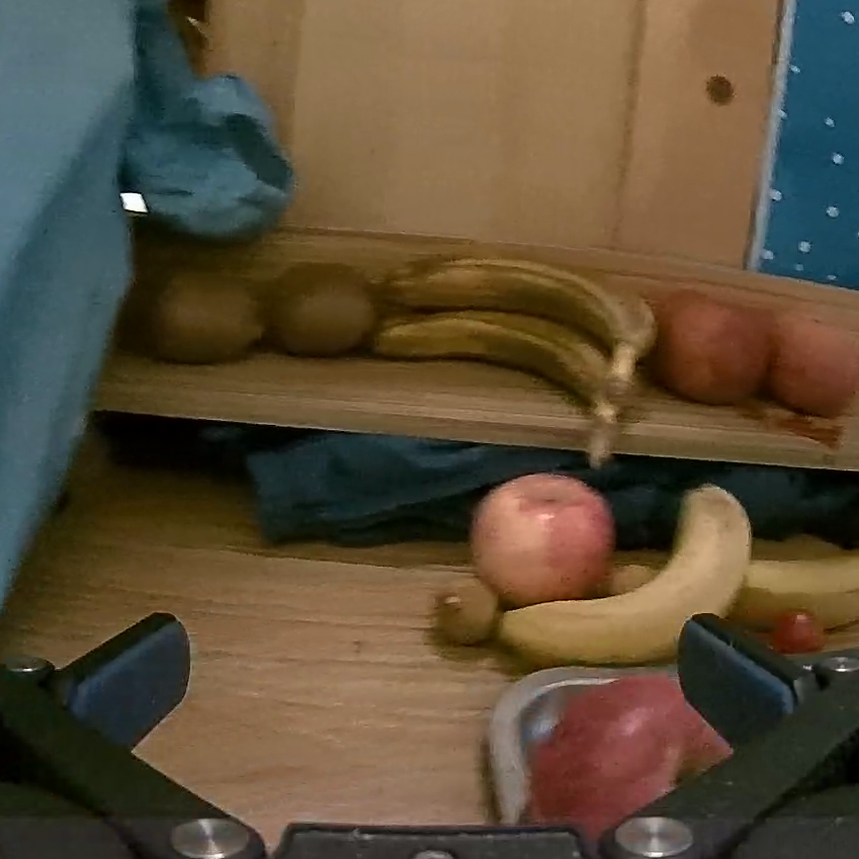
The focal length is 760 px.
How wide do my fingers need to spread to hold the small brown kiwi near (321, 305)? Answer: The physical width of the small brown kiwi near (321, 305) comes out to 5.8 cm.
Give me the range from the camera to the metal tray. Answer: The range from the camera to the metal tray is 25.4 cm.
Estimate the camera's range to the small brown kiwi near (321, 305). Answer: The distance from the camera to the small brown kiwi near (321, 305) is 39.3 cm.
